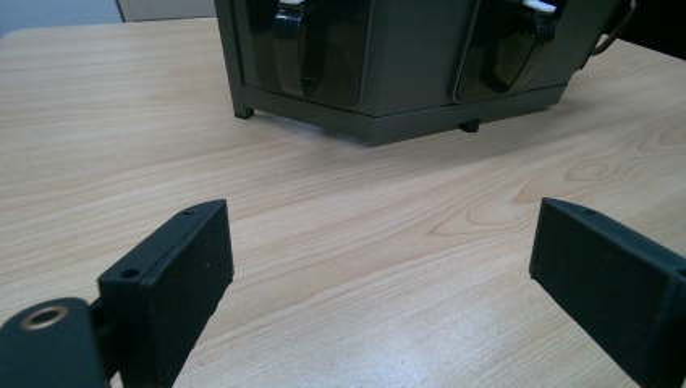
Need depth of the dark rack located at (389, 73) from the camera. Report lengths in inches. 8 inches
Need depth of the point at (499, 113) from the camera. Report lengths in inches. 11 inches
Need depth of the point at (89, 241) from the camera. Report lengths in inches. 6 inches
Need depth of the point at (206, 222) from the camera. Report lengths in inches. 3 inches
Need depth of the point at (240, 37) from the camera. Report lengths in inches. 8 inches
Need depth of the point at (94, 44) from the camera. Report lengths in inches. 14 inches
